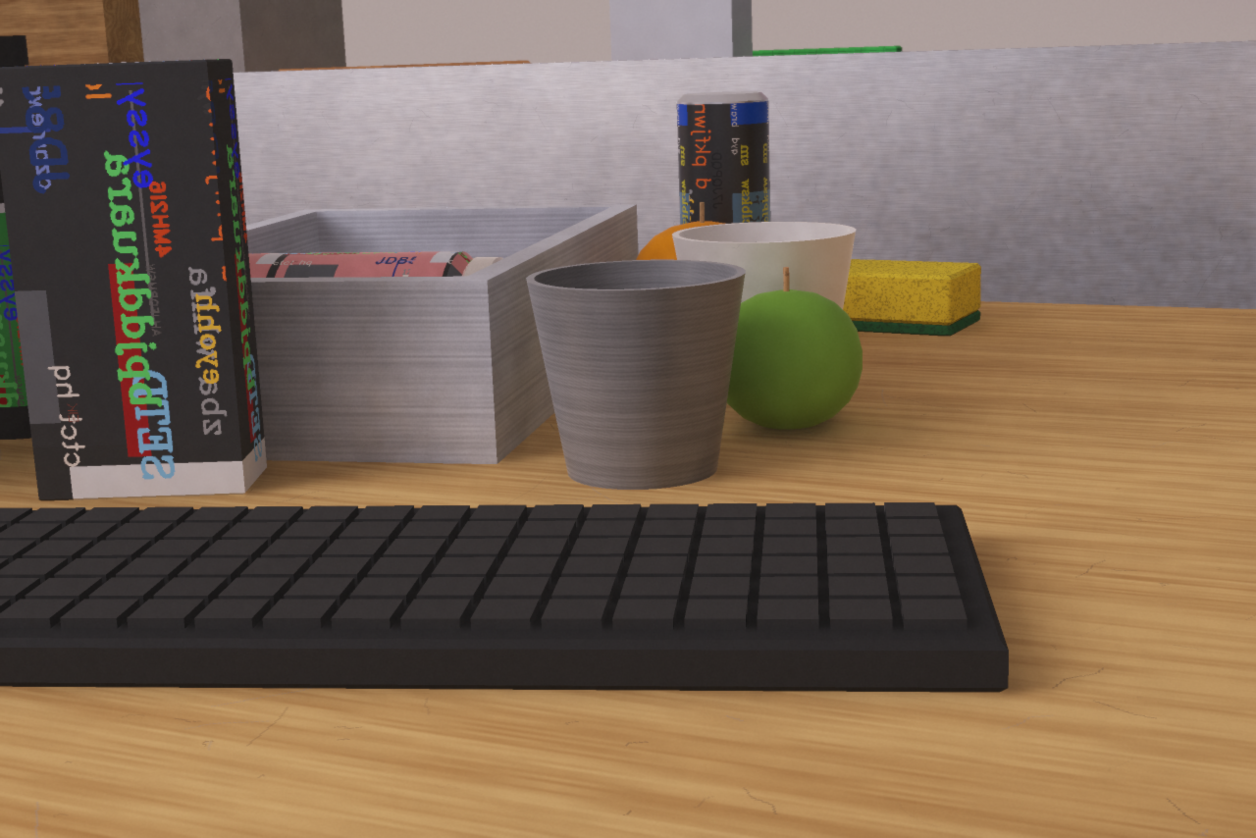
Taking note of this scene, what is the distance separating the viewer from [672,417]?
621 millimetres

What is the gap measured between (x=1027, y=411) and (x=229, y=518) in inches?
14.23

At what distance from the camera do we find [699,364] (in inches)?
24.37

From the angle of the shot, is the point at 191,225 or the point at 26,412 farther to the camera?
the point at 26,412

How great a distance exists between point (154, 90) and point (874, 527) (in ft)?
1.009

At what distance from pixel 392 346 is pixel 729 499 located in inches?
6.21

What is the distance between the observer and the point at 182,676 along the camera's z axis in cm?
44.6

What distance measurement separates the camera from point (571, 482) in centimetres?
64.4

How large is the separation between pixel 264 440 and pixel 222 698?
250 mm

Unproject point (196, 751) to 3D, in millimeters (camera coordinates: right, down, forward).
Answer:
(-105, 81, 407)

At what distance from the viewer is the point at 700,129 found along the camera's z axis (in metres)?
0.947

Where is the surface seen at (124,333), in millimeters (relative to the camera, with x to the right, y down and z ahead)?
(-190, -32, 629)

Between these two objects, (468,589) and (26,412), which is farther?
(26,412)

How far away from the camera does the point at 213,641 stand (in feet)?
1.457

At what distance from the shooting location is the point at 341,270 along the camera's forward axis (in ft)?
2.556

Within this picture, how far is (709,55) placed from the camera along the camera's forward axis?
3.093 meters

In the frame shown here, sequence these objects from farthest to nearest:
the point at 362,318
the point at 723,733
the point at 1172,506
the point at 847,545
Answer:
the point at 362,318
the point at 1172,506
the point at 847,545
the point at 723,733
